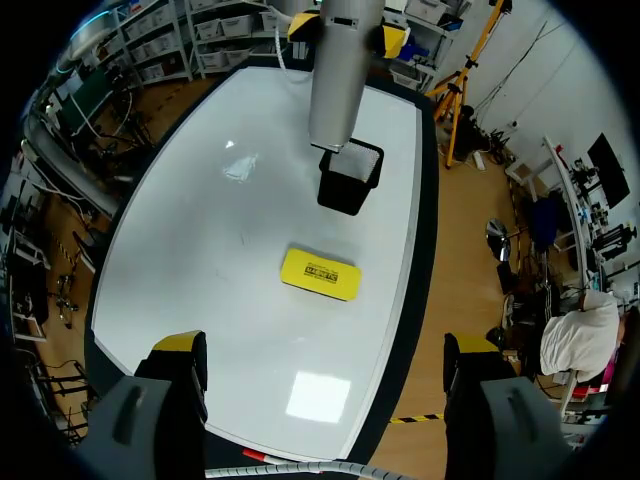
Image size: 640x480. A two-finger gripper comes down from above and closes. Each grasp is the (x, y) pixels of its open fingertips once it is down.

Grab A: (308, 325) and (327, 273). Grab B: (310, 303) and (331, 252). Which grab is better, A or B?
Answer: B

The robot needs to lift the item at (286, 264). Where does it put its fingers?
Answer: [[313, 300], [326, 255]]

